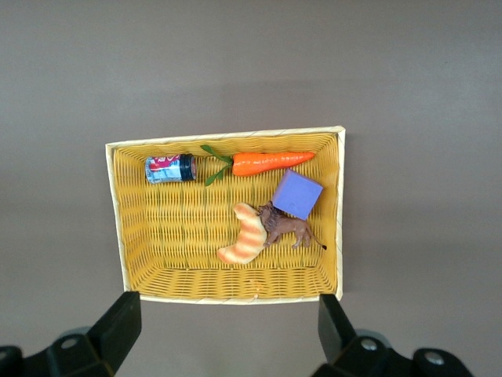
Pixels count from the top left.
Does the small can fit in 10 centimeters of space side to side? -> yes
Give an estimate of the overall length of the small can. Answer in a sentence. -> That's around 8.5 centimeters.
What is the Euclidean distance between the small can at (178,168) and the yellow basket at (173,225)? Answer in a sentence. -> The distance is about 12.8 centimeters.
Hey, how wide's the yellow basket? Tell me briefly. -> Somewhere near 38.3 centimeters.
Does a 9 centimeters opening suffice to grasp the purple cube across its width? -> yes
Report the depth value at the small can. Tell me briefly. -> Roughly 51.1 centimeters from the viewpoint.
